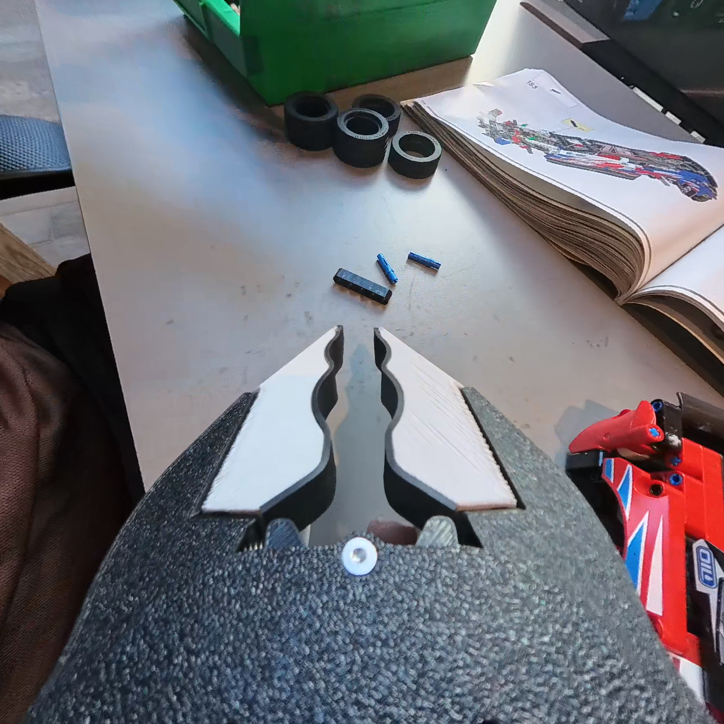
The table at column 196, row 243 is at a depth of twenty centimetres.
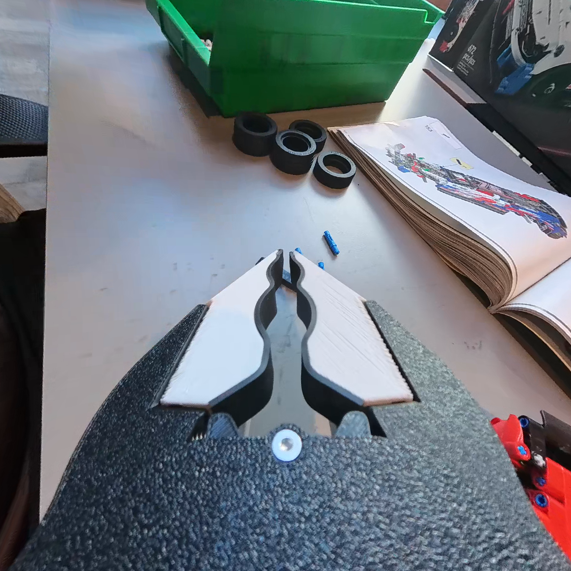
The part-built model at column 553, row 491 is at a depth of twelve centimetres.
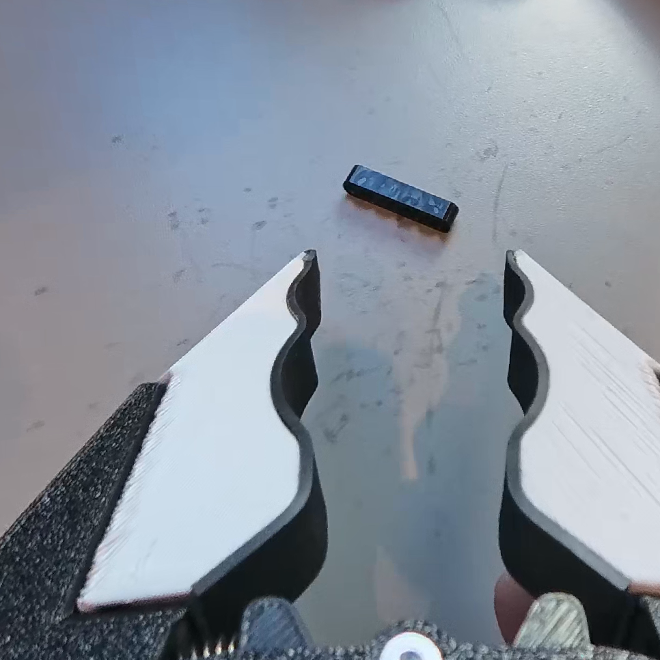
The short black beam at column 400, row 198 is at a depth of eighteen centimetres.
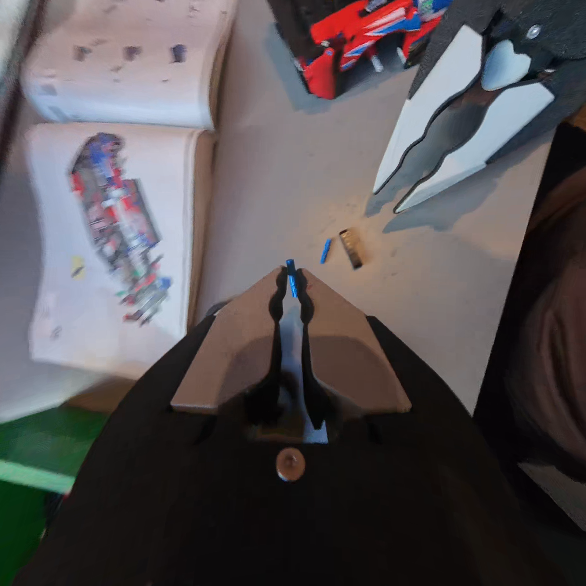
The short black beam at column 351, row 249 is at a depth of twenty-four centimetres.
